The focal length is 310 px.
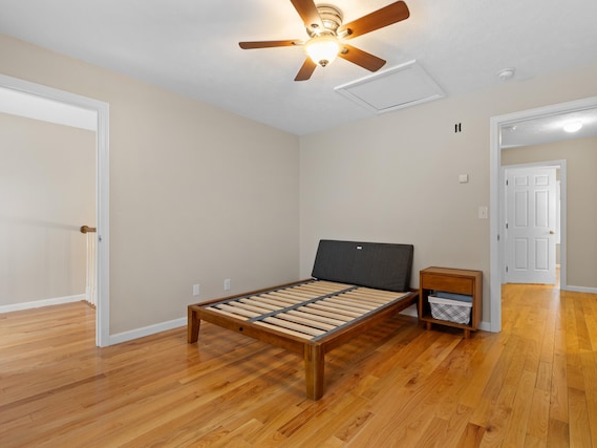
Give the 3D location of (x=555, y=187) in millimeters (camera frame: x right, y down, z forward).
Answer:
(4577, -654, 5477)

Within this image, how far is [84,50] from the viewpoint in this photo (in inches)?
97.8

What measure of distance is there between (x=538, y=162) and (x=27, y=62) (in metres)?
6.58

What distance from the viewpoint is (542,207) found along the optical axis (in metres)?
5.40

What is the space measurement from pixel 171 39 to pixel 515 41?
2.49 meters

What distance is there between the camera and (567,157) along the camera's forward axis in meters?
4.86

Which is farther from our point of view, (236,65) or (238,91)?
(238,91)

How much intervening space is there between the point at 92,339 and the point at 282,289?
6.03 ft

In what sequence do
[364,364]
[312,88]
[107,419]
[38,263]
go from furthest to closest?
[38,263] → [312,88] → [364,364] → [107,419]

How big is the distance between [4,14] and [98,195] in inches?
51.3

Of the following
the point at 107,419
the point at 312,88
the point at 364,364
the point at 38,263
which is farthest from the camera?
the point at 38,263

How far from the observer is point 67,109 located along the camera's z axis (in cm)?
377

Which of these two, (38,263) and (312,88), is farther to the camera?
(38,263)

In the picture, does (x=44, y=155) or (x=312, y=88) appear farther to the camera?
(x=44, y=155)

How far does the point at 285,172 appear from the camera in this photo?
449 cm

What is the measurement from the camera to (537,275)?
5313mm

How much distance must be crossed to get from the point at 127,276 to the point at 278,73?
2.27 meters

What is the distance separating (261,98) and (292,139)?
1.32m

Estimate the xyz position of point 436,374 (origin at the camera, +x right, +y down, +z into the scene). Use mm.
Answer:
(981, 1061, 2198)

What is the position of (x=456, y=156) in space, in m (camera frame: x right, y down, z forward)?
(1.66, -0.70, 3.25)

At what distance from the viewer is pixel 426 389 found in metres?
1.99

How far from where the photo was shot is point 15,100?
350 cm

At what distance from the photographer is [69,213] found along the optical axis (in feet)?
14.2
